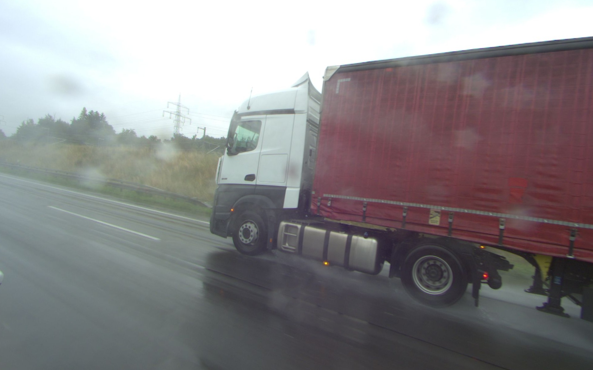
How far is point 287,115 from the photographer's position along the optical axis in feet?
22.0

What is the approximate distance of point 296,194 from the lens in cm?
646

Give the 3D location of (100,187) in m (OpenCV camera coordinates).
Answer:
(-13.63, 0.13, 21.82)

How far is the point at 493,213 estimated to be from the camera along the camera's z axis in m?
4.58

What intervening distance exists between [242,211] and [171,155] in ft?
87.4

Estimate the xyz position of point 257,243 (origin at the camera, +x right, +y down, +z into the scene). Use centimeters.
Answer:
(-86, 124, 681)

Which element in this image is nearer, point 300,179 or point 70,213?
point 300,179

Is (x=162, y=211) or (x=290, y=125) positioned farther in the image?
(x=162, y=211)

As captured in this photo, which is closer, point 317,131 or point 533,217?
point 533,217

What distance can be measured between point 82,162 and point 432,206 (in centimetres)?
3911

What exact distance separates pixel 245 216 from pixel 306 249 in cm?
164

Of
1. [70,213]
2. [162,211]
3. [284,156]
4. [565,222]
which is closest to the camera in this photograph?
[565,222]

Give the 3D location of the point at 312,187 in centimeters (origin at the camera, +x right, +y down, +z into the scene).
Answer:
(31, 4, 622)

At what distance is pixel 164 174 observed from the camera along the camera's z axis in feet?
89.6

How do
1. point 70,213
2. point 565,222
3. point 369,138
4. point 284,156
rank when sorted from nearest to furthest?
point 565,222 → point 369,138 → point 284,156 → point 70,213

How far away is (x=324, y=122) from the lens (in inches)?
246

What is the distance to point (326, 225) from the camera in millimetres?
5883

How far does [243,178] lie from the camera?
702 cm

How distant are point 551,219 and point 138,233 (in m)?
8.22

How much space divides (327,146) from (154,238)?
4677 millimetres

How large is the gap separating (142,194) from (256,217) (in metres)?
16.1

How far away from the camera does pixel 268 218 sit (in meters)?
6.89

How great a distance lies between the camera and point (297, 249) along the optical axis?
241 inches
